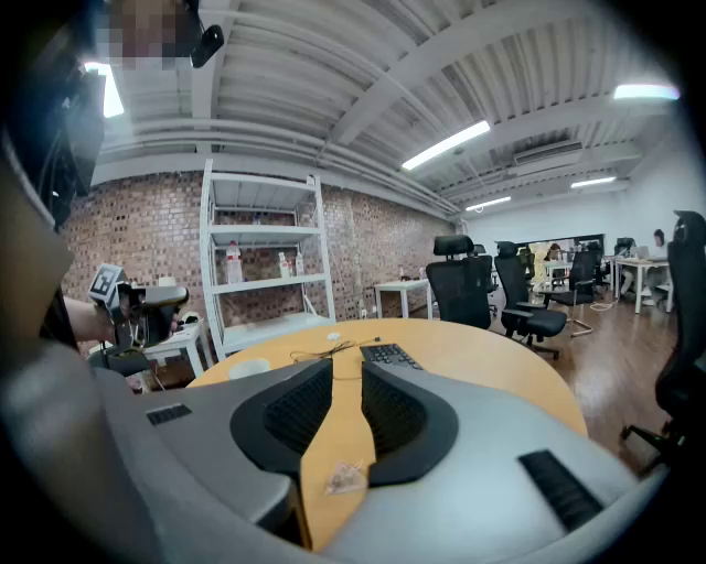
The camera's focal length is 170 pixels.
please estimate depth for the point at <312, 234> 136 centimeters.
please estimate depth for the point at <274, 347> 61 centimeters.
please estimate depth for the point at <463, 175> 280 centimeters.
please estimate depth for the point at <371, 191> 252 centimeters.
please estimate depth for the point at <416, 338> 56 centimeters.
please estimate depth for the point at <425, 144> 200 centimeters.
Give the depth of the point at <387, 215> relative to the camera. 279 centimeters.
